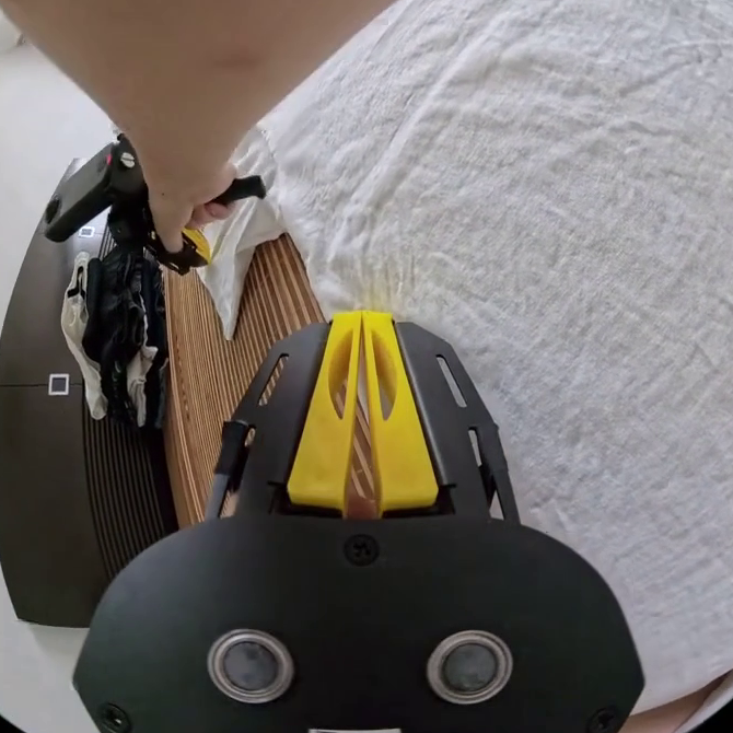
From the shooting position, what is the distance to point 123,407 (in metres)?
0.787

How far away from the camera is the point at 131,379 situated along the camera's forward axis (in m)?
0.647

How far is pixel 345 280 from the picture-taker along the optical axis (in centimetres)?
23.0

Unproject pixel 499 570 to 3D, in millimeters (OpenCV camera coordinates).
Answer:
(24, 39, 49)

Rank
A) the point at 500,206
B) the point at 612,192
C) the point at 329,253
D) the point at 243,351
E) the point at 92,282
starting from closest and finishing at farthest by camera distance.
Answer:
the point at 612,192
the point at 500,206
the point at 329,253
the point at 243,351
the point at 92,282

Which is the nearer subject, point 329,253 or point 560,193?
point 560,193

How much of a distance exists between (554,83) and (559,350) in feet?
0.461

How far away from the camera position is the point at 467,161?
146 mm

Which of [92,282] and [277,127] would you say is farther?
[92,282]

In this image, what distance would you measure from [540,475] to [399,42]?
32.9cm

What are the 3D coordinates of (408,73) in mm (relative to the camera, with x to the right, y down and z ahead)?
(35, -218, 166)

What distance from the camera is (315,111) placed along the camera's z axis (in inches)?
9.93

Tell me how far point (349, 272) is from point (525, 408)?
0.508 feet

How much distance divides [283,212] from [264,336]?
13.6 cm

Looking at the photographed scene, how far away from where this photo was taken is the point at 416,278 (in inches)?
7.14

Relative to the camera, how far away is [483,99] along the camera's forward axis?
0.428 ft

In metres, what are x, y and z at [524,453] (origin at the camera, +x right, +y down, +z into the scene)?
(0.076, 0.044, 0.139)

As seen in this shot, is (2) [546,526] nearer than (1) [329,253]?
Yes

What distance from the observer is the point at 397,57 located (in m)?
0.171

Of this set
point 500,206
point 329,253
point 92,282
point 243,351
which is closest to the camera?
point 500,206

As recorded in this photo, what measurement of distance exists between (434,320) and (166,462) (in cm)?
116.2

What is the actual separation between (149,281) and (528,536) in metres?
1.021

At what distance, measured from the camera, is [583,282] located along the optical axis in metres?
0.113
